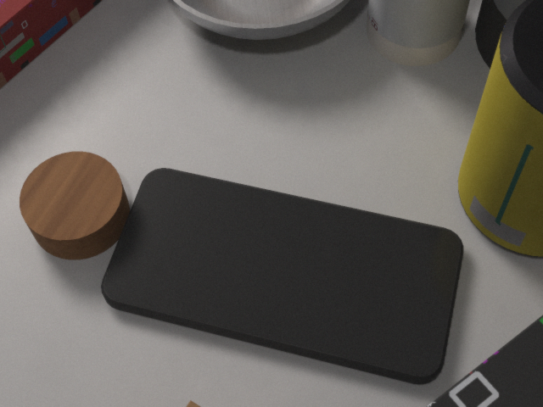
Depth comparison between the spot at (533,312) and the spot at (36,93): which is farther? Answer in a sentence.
Of the spot at (533,312) and the spot at (36,93), the more distant from the viewpoint is the spot at (36,93).
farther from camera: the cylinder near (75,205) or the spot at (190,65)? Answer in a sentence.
Measured from the camera, the farther of the cylinder near (75,205) and the spot at (190,65) is the spot at (190,65).
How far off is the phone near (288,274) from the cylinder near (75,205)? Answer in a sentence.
The Euclidean distance from the cylinder near (75,205) to the phone near (288,274) measures 10.7 cm.
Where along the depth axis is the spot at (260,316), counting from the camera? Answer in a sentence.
In camera coordinates, the spot at (260,316) has a depth of 38.2 cm.
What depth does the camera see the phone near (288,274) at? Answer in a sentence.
Along the camera's viewing axis, the phone near (288,274) is 39.2 cm out.
